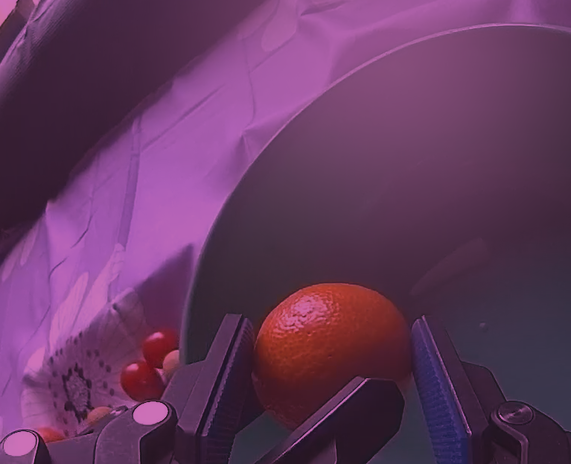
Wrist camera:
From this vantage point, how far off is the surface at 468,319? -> 187 millimeters.
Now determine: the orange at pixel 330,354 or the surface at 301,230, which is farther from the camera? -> The surface at 301,230.
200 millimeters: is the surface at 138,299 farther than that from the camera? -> Yes.
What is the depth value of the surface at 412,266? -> 216 millimeters.
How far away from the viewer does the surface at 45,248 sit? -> 582 millimeters.
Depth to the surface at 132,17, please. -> 535 millimeters.
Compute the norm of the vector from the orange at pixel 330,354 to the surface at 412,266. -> 119 millimeters.
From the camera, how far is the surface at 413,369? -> 112 millimeters.
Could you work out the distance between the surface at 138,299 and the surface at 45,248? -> 346 millimeters.
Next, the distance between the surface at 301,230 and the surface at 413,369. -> 119 millimeters.
